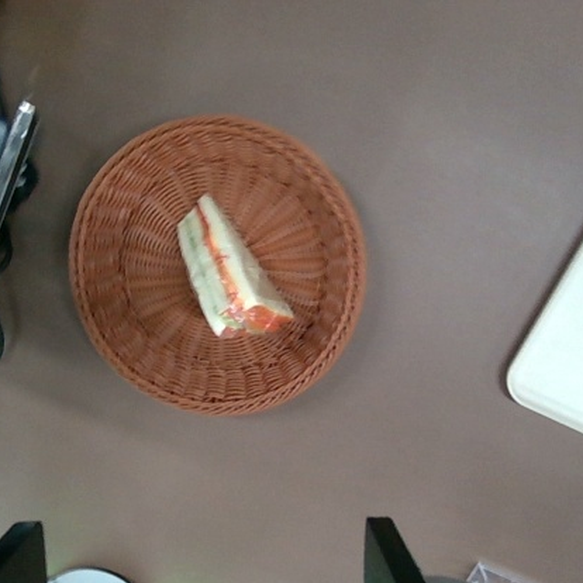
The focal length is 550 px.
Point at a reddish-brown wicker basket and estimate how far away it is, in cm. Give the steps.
Location: (290, 210)
Edges: (217, 117), (217, 413)
Span in the image = 413 - 117 = 296 px
Real span ~ 29.1 cm
Distance = focal length * real span / span in the image = 550 * 29.1 / 296 = 54.1 cm
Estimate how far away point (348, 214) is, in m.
0.510
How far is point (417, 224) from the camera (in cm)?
56.5
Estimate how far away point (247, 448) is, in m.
0.646
